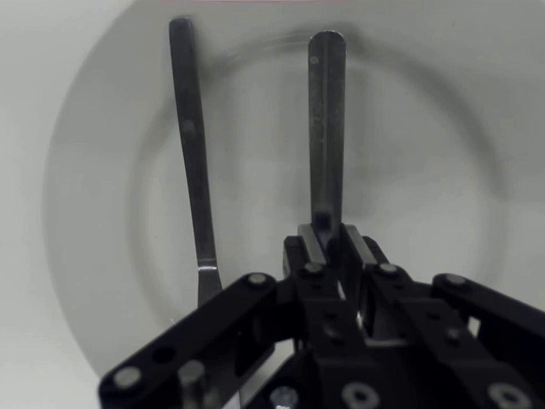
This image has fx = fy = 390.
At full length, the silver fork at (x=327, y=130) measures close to 3.6 inches.
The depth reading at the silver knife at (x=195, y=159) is 7.0 inches.
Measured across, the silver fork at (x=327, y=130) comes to 0.6 inches.
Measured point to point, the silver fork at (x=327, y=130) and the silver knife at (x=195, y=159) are 2.4 inches apart.
